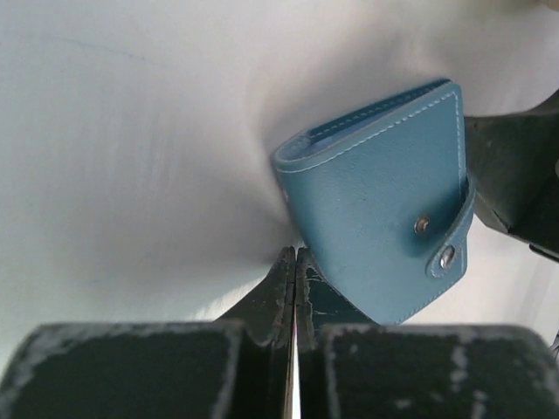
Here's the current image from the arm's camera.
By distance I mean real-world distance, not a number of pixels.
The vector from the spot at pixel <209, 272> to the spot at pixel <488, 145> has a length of 137mm.
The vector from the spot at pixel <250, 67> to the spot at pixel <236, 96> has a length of 10mm.
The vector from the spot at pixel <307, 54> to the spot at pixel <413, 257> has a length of 95mm.
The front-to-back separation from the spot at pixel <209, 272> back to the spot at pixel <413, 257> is 28mm.
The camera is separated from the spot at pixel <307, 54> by 131mm.
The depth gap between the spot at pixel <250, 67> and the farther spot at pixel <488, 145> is 50mm.
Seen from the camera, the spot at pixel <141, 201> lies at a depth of 111mm.
